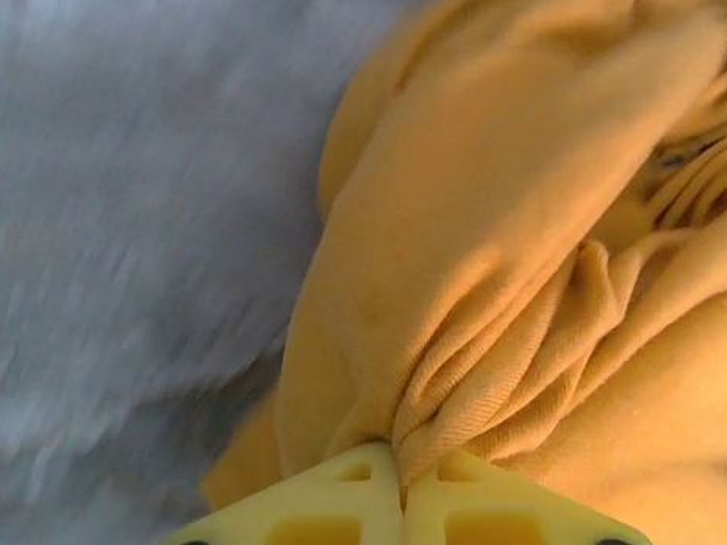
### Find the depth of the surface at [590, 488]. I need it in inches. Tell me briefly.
Maybe 4.2 inches.

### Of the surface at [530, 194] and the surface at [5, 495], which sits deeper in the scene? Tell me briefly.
The surface at [5, 495].

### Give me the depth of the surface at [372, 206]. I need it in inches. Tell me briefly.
The camera is 4.2 inches from the surface at [372, 206].

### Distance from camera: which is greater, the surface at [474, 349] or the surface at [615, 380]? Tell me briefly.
Farther: the surface at [615, 380]

